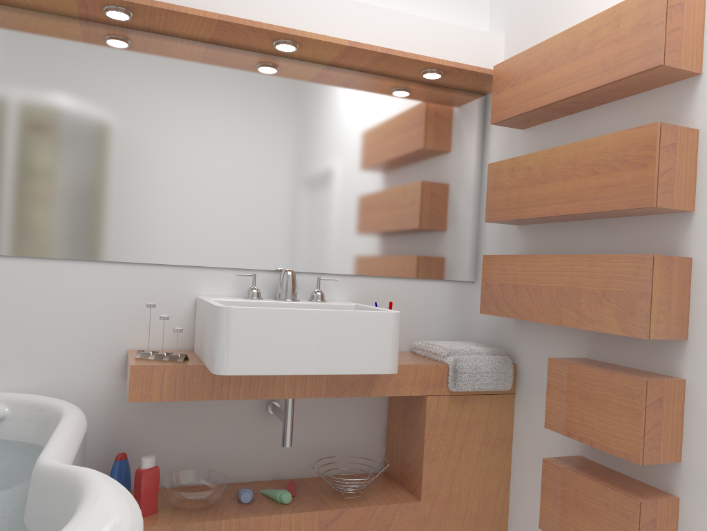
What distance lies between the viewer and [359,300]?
8.83 feet

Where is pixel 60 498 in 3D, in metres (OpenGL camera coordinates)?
(-0.60, -0.48, -1.25)

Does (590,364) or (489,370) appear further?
(489,370)

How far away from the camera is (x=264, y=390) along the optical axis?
2175 mm

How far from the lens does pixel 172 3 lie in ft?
7.40

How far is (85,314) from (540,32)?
214cm

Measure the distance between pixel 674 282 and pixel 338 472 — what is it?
1.58 metres

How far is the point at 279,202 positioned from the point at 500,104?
995mm

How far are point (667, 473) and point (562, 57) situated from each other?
1412 mm

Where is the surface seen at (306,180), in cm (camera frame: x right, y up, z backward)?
(-20, 36, -259)

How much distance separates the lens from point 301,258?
8.47 ft

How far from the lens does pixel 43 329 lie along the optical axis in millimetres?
2239

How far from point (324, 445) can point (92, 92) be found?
5.54 ft

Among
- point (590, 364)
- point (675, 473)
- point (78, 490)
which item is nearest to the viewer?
point (78, 490)

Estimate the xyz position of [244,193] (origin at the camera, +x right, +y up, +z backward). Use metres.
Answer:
(-0.44, 0.29, -2.49)

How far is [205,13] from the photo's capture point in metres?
2.17

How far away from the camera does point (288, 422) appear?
2.32 metres

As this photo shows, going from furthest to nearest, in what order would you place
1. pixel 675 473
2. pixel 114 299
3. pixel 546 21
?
pixel 546 21
pixel 114 299
pixel 675 473

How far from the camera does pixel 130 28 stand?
232 cm

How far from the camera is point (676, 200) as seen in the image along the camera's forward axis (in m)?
1.79

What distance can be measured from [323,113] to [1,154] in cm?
123

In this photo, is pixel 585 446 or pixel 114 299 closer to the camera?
pixel 585 446

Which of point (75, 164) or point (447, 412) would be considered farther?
point (447, 412)
